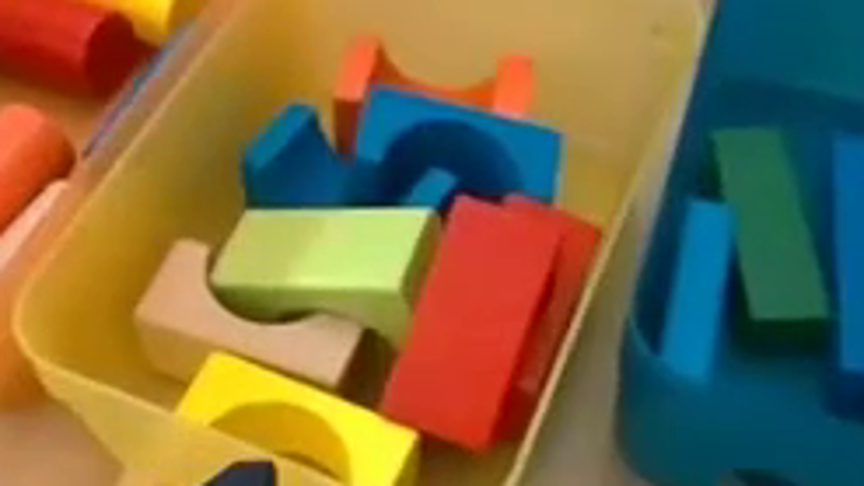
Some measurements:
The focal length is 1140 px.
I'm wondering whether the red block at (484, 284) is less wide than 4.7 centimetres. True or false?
true
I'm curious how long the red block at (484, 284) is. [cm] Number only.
6.3
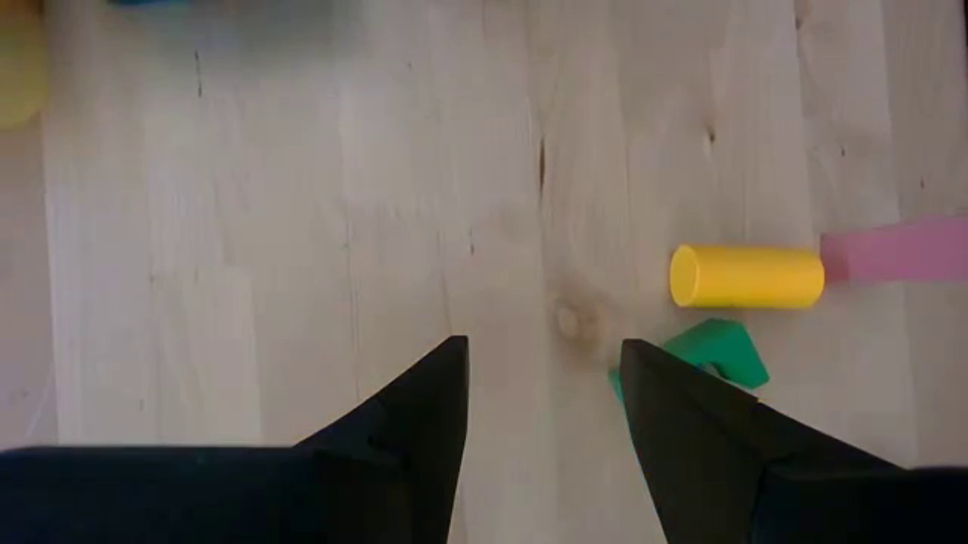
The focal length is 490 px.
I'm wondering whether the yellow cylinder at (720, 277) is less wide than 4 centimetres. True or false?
true
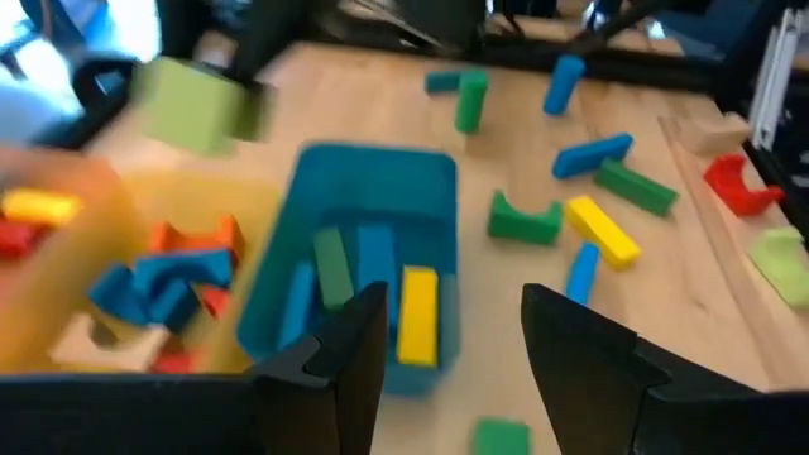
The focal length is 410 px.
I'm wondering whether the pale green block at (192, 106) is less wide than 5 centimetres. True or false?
true
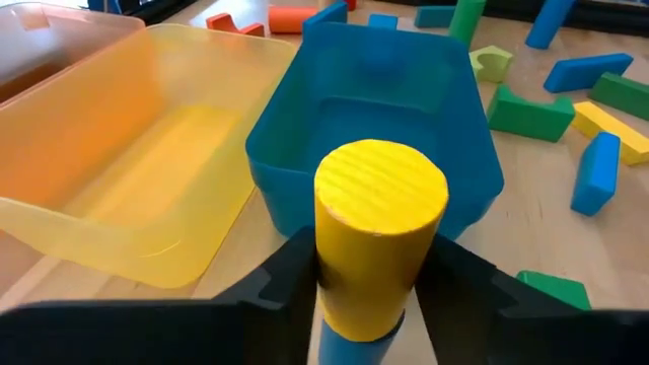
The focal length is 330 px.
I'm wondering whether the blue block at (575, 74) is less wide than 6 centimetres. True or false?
true
